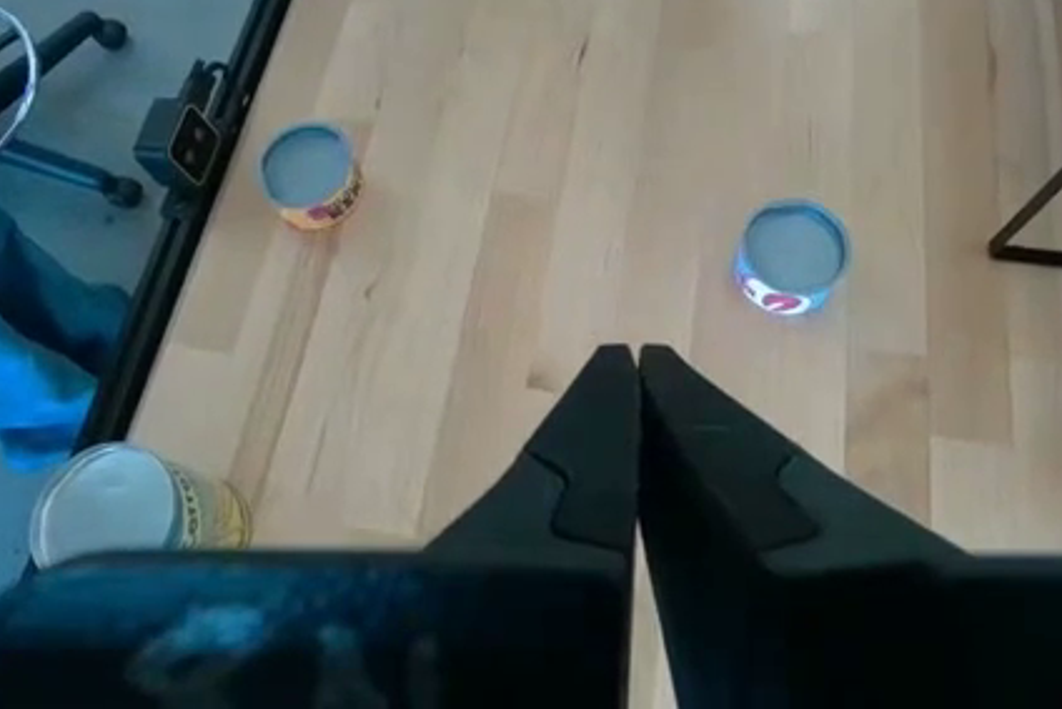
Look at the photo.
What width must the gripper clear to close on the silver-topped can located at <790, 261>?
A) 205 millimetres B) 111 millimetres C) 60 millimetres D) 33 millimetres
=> C)
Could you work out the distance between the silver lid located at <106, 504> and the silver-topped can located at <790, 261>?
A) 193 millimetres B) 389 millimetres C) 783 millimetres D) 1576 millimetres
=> B)
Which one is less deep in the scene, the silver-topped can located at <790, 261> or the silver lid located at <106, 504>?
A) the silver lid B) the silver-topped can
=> A)
